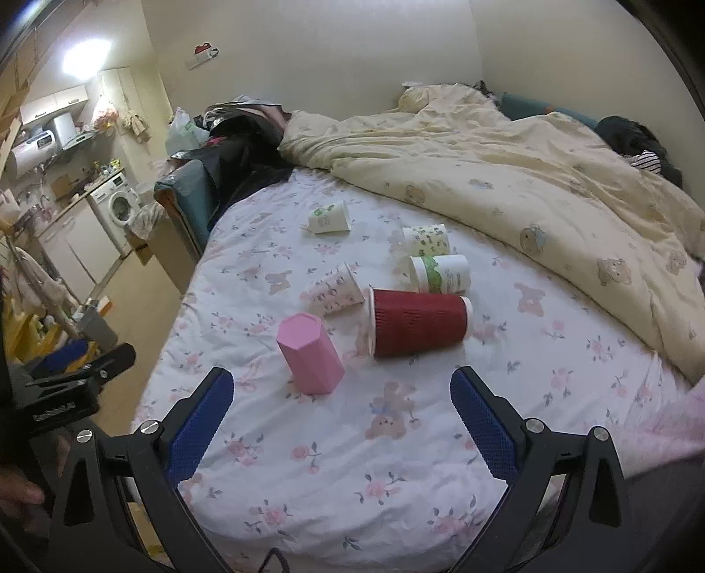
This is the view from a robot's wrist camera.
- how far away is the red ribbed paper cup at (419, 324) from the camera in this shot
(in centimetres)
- 30.1 centimetres
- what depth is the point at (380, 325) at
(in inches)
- 11.7 inches
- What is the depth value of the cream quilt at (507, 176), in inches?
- 19.6 inches
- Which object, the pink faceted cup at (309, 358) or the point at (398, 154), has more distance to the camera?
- the point at (398, 154)
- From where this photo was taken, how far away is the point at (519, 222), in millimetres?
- 378 millimetres
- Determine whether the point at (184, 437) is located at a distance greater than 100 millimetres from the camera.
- no
